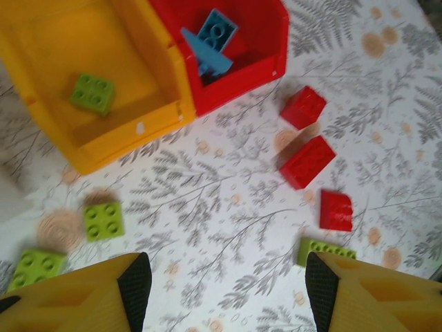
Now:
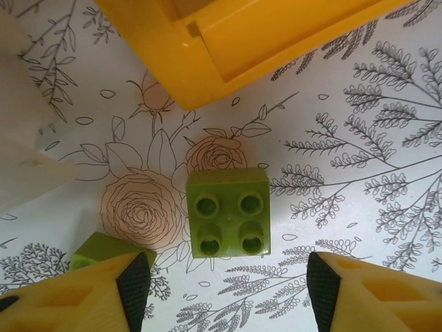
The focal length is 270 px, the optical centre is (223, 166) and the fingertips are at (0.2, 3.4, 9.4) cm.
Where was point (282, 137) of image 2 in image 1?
[128, 188]
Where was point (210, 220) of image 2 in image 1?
[93, 222]
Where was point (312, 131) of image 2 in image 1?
[141, 184]
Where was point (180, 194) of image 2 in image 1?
[81, 219]
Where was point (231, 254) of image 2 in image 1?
[104, 237]
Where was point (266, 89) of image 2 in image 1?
[119, 169]
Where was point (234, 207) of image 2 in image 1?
[104, 214]
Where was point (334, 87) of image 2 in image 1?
[147, 166]
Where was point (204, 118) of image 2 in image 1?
[92, 183]
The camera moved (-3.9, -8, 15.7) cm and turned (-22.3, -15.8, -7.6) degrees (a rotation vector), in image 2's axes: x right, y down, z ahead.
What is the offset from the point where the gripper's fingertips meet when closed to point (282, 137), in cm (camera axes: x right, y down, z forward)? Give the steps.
Same point in image 1: (128, 188)
Lens distortion: small
Without the rotation = (128, 188) rotated by (22.3, 15.8, 7.6) degrees = (209, 74)
Shift in x = 209 - 282 = -73 px
Pixels from centre = 209 - 223 = -14 px
Depth = (focal length * move right - pixels from centre * move ahead) / shift = (270 * (-3.9) - (-14) * 15.7) / (-73) = (-1053 - (-219.8)) / (-73) = -833.2 / (-73) = 11.4 cm
Right of the camera = (x - centre x) * depth / focal length = (282 - 223) * 11.4 / 270 = 2.5 cm
Down from the camera = (y - centre y) * depth / focal length = (137 - 166) * 11.4 / 270 = -1.2 cm
Offset = (right, down, depth) - fingertips = (2.5, -1.2, 11.4) - (0.2, 3.4, 9.4) = (2.3, -4.6, 2.0) cm
Between the fingers? no
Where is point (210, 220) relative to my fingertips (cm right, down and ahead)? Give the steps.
Same point in image 1: (93, 222)
Lens distortion: small
Without the rotation = (93, 222) rotated by (22.3, 15.8, 7.6) degrees = (177, 103)
Shift in y = 103 - 220 = -117 px
Pixels from centre = 103 - 166 = -63 px
Depth = (focal length * move down - pixels from centre * move ahead) / shift = (270 * (-8) - (-63) * 15.7) / (-117) = (-2160 - (-989.1)) / (-117) = -1170.9 / (-117) = 10.0 cm
Right of the camera = (x - centre x) * depth / focal length = (210 - 223) * 10.0 / 270 = -0.5 cm
Down from the camera = (y - centre y) * depth / focal length = (220 - 166) * 10.0 / 270 = 2.0 cm
Offset = (right, down, depth) - fingertips = (-0.5, 2.0, 10.0) - (0.2, 3.4, 9.4) = (-0.7, -1.4, 0.6) cm
Between the fingers? maybe
